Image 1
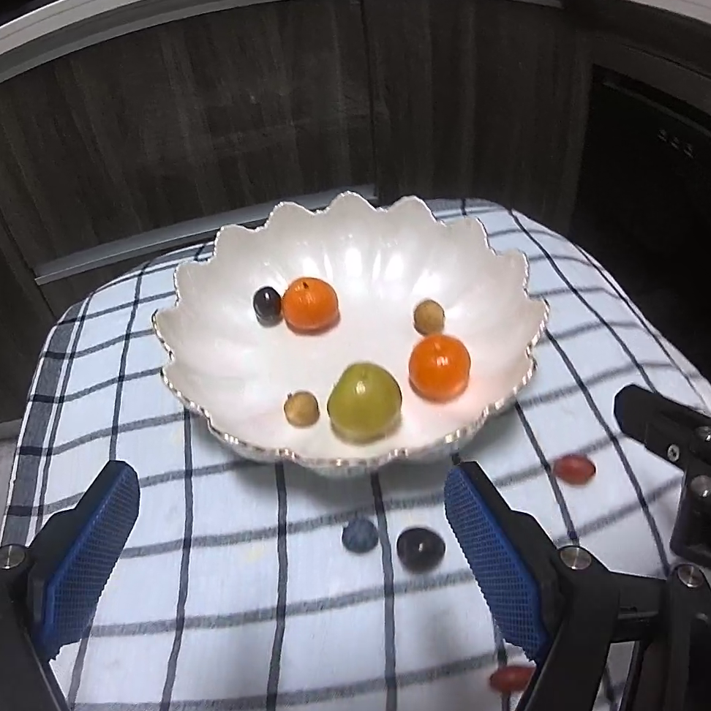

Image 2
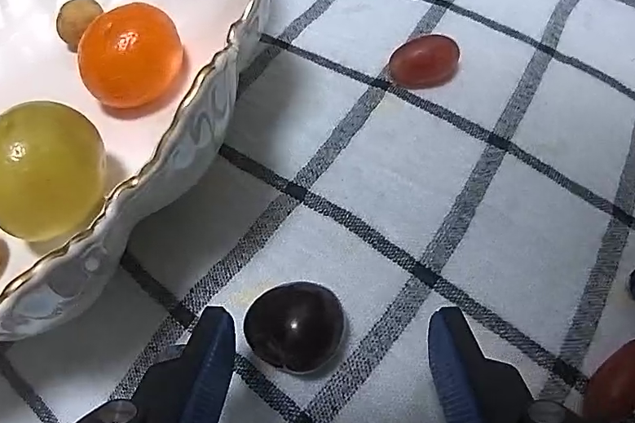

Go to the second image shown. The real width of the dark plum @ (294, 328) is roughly 0.027 m.
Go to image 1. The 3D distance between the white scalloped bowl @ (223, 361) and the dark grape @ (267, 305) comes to 0.062 m.
